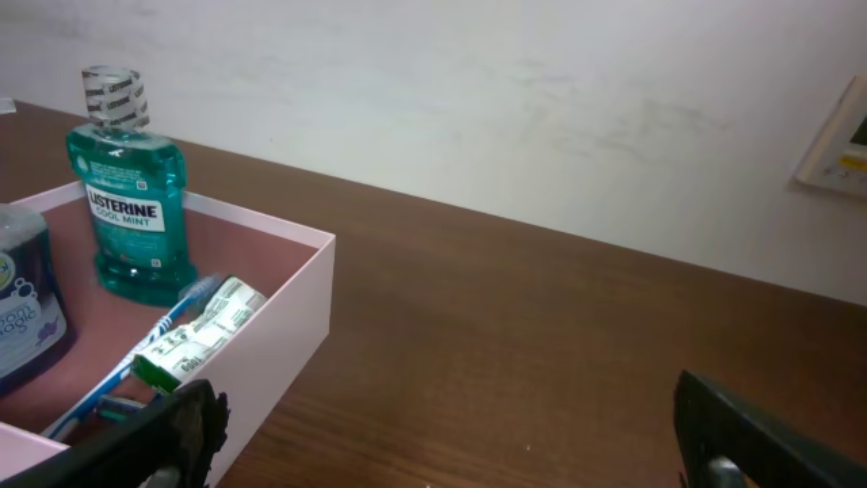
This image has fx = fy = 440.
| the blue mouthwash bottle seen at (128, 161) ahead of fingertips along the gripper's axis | 0.211 meters |
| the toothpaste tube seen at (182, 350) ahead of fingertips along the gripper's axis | 0.143 meters |
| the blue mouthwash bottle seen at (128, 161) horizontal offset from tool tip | left 0.201 meters |
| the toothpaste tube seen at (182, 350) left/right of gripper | left |
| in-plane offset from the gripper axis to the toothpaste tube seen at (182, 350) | left 0.153 meters and down 0.100 meters |
